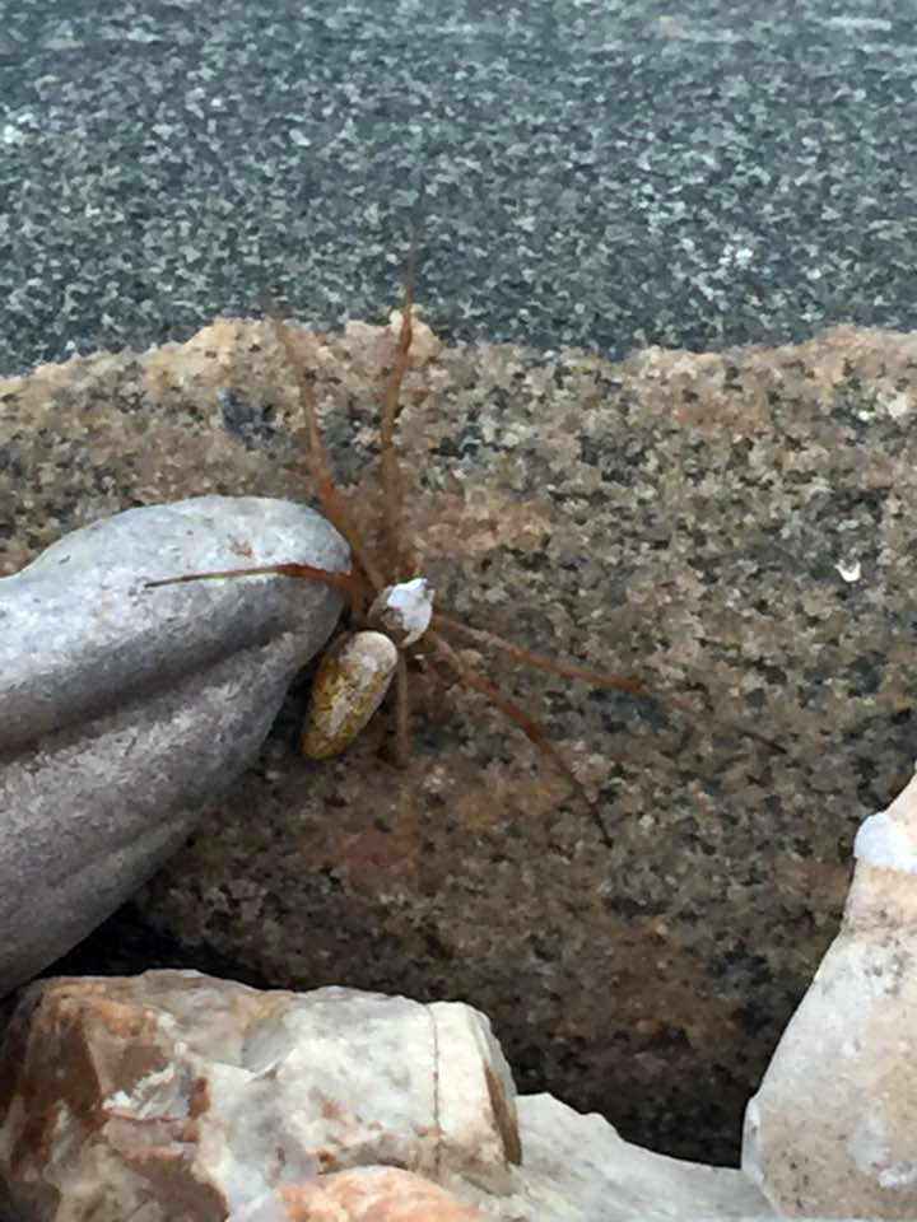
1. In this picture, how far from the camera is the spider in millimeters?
285
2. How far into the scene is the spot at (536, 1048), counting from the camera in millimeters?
295
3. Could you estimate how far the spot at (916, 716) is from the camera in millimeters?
291
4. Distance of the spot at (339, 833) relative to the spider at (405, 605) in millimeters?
30
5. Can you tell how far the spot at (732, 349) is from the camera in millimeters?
297
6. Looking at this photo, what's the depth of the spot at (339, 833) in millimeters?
293
